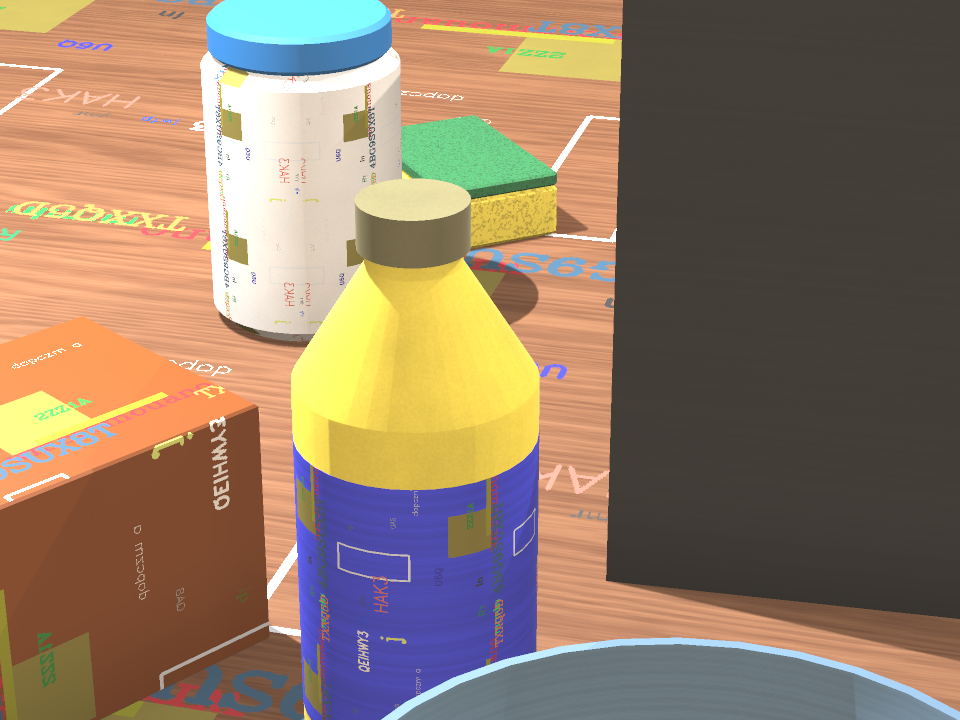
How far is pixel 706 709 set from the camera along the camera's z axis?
0.552 metres

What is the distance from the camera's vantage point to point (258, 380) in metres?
0.850

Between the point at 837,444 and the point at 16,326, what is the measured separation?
14.58 inches

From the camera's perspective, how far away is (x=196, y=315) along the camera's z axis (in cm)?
90.5

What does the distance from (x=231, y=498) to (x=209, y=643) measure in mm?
47

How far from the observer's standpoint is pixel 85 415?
25.33 inches

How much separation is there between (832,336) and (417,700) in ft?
0.669

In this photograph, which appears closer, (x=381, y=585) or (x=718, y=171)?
(x=381, y=585)

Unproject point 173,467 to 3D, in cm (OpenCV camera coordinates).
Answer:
(-8.8, 3.1, 63.4)

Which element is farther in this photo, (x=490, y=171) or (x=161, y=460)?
(x=490, y=171)

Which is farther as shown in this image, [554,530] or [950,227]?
[554,530]

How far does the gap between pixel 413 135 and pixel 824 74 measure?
0.406 metres

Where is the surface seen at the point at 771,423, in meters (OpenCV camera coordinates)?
(0.090, 0.020, 0.681)

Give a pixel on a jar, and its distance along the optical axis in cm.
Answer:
(294, 152), 84.2 cm

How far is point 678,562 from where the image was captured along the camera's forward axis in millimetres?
708

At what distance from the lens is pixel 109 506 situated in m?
0.622

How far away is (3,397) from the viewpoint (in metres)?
0.654

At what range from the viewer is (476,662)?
23.40 inches
